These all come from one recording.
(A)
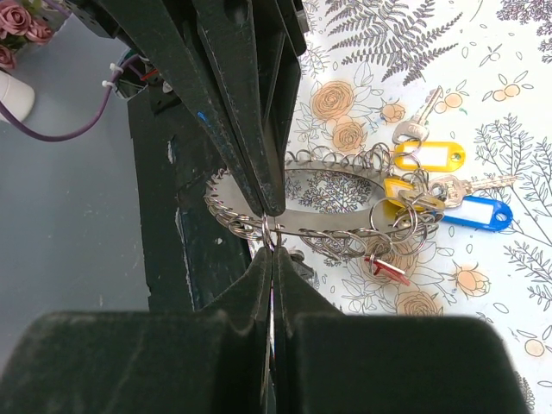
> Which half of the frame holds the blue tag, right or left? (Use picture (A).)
right
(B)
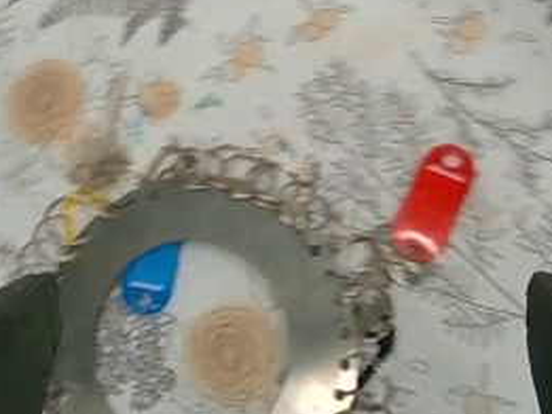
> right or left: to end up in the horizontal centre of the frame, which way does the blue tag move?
right
